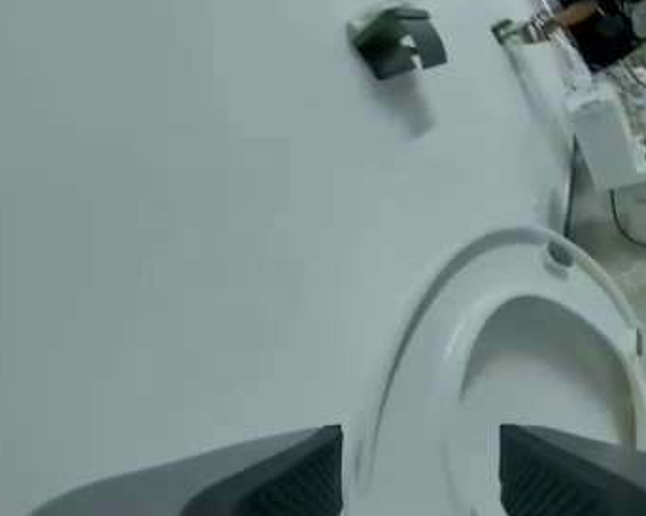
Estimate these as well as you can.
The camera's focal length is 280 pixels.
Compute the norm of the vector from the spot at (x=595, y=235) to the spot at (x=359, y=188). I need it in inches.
50.1
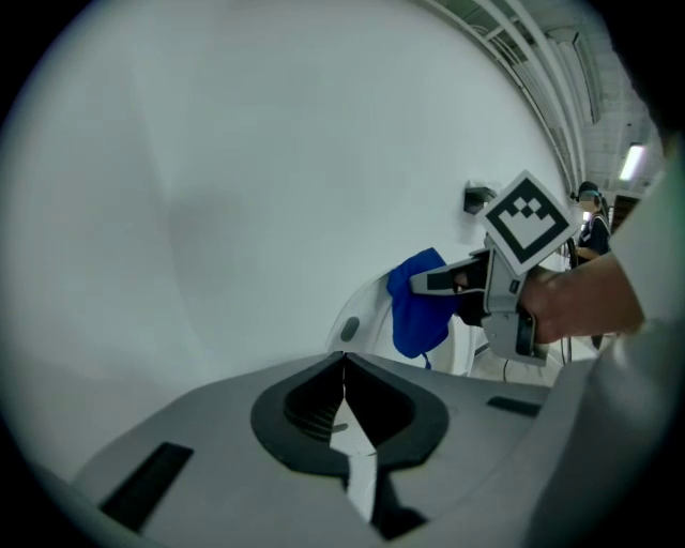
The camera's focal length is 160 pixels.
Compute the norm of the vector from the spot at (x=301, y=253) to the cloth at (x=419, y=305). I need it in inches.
13.6
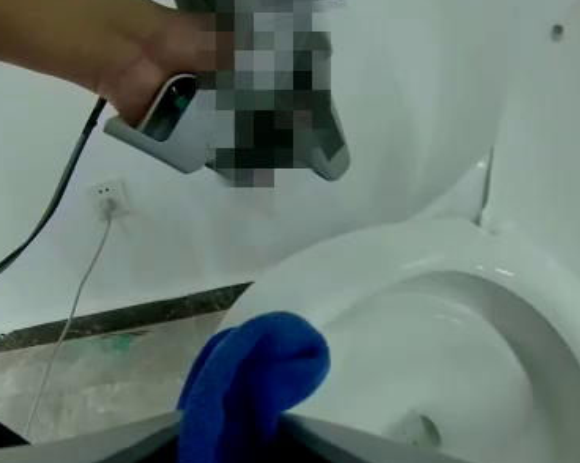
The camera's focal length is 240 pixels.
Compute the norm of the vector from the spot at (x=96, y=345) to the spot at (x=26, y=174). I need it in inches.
20.3
